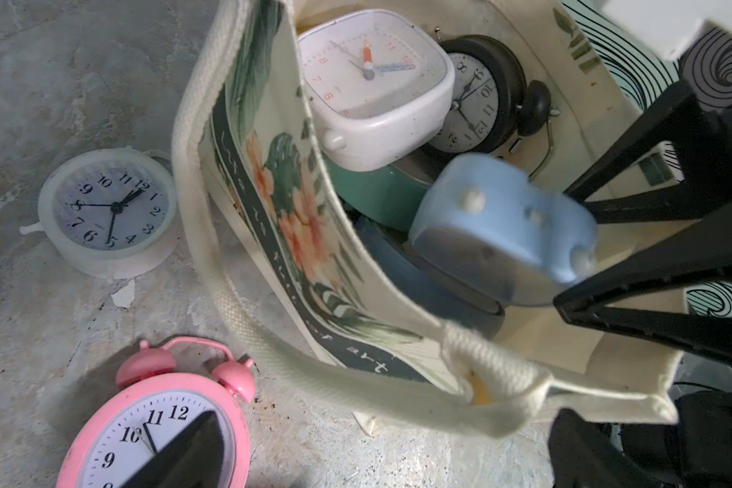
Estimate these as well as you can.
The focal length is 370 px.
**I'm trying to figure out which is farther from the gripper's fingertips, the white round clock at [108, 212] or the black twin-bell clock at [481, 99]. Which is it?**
white round clock

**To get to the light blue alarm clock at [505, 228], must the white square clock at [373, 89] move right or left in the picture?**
right

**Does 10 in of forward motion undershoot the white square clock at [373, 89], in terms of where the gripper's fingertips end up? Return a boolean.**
false

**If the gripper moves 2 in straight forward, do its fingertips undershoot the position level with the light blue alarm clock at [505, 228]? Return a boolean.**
true

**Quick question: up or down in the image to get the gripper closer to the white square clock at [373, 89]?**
up

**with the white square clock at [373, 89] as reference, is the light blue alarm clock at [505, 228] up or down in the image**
down

